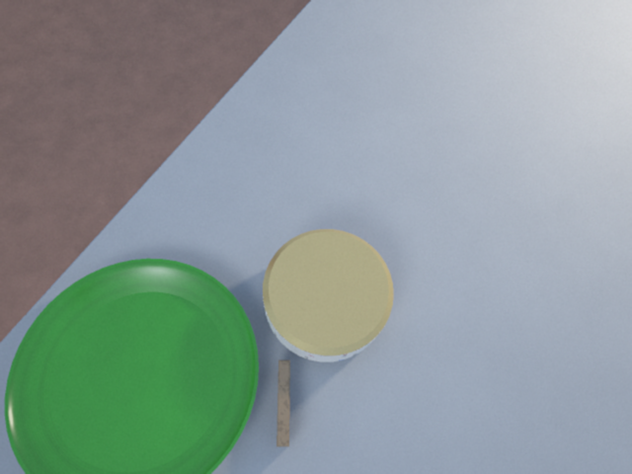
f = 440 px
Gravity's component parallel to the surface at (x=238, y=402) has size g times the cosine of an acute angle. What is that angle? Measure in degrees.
61
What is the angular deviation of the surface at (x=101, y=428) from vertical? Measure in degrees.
90
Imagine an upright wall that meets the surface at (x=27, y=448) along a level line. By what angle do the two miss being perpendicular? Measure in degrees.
36
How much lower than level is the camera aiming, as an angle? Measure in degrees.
66
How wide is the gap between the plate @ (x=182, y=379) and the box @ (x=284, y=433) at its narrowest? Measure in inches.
0.5
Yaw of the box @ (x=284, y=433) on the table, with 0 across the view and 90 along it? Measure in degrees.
89
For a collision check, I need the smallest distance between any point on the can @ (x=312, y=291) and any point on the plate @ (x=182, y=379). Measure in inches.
0.5
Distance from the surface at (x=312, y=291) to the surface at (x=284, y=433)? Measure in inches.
3.4
